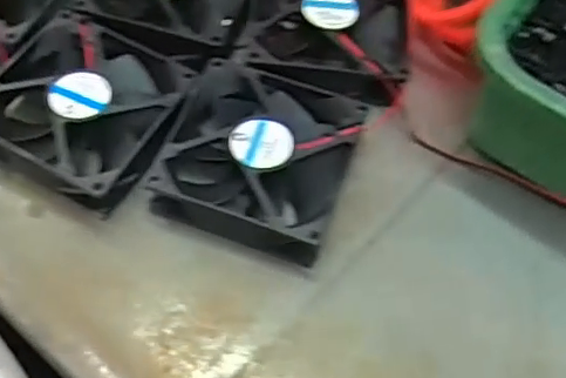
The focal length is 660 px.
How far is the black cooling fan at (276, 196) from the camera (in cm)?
34.9
